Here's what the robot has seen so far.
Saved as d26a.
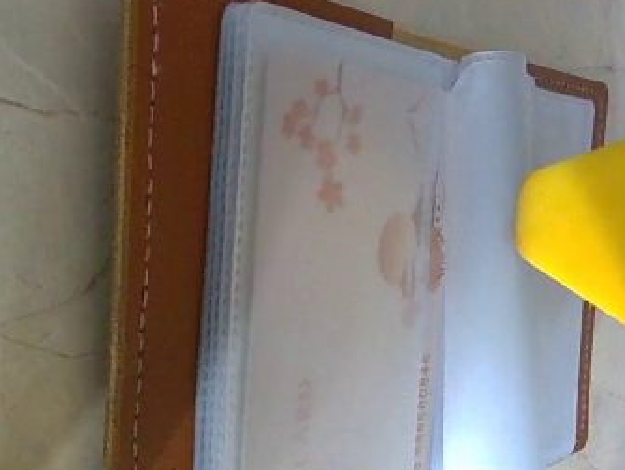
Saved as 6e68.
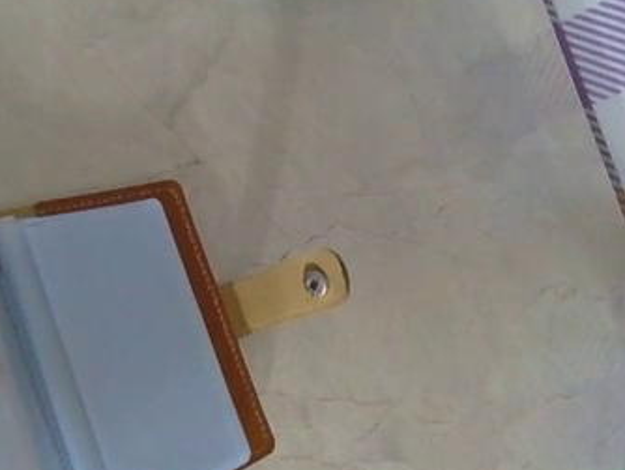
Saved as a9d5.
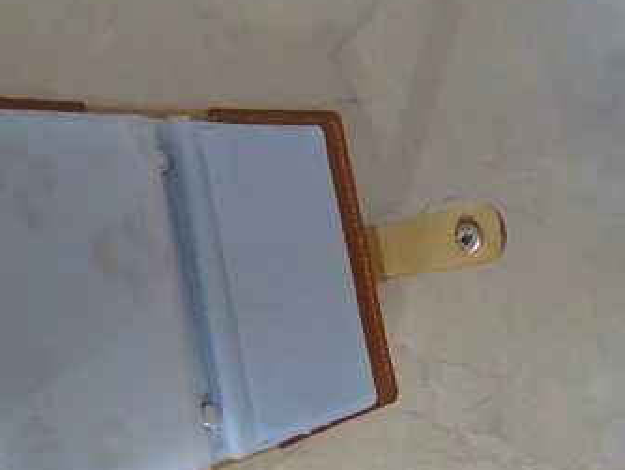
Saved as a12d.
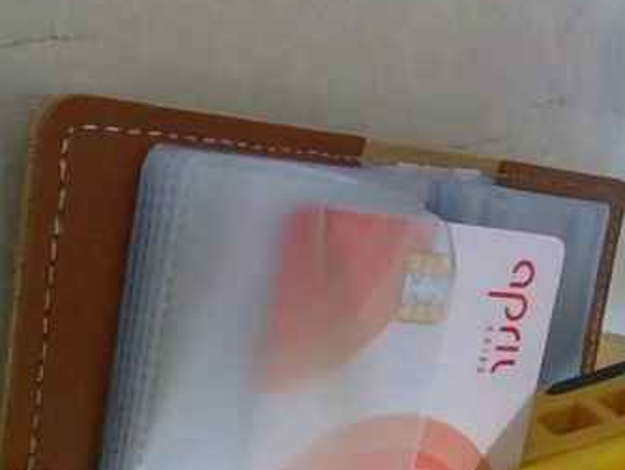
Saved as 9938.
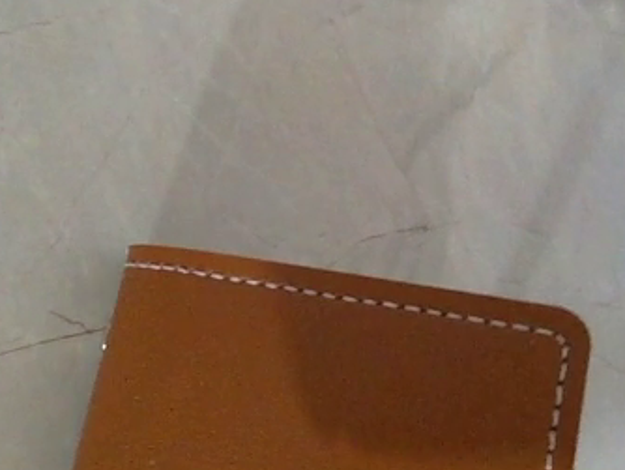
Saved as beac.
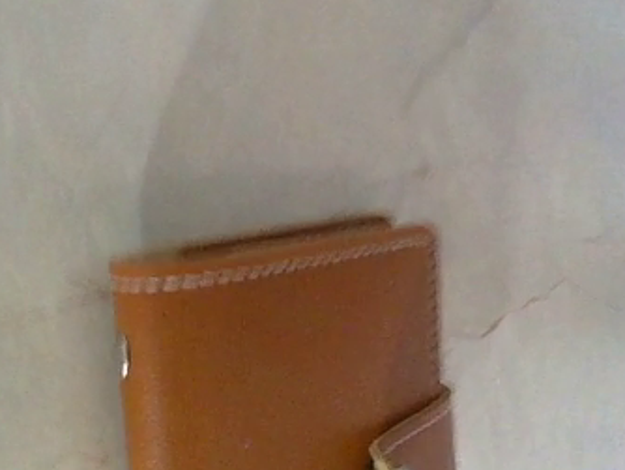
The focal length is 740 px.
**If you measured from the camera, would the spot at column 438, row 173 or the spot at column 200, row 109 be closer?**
The spot at column 200, row 109.

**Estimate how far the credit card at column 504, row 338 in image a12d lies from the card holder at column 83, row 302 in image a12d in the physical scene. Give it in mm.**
71 mm.

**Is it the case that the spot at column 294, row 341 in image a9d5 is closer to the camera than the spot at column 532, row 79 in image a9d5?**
Yes.

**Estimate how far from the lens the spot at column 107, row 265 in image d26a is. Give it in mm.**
98 mm.

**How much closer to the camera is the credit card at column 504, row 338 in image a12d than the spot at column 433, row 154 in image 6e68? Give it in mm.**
306 mm.

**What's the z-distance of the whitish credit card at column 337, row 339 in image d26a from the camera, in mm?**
119 mm.

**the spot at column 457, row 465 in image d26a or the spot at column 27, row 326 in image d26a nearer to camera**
The spot at column 27, row 326 in image d26a.

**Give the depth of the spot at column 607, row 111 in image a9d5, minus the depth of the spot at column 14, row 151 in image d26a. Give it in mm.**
381 mm.

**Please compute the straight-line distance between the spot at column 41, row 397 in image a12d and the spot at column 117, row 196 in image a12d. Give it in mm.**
25 mm.

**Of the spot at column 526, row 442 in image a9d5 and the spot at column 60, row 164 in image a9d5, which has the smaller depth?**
The spot at column 60, row 164 in image a9d5.

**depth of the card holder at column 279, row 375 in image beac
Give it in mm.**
137 mm.

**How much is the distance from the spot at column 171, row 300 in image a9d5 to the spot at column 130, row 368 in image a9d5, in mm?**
21 mm.

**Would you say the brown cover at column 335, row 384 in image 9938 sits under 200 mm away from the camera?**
Yes.

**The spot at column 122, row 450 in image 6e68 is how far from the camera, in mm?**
213 mm.

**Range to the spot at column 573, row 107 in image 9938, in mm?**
249 mm.

